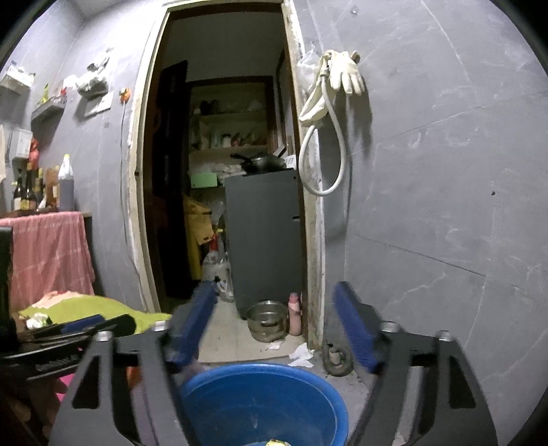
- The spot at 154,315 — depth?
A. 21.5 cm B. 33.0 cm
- B. 33.0 cm
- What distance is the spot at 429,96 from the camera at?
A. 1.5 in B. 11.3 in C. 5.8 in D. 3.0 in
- B. 11.3 in
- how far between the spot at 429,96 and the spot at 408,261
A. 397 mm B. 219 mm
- A. 397 mm
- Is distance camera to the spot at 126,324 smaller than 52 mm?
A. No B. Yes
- A. No
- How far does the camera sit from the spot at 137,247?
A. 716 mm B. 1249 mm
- A. 716 mm
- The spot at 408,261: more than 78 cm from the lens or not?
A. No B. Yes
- A. No
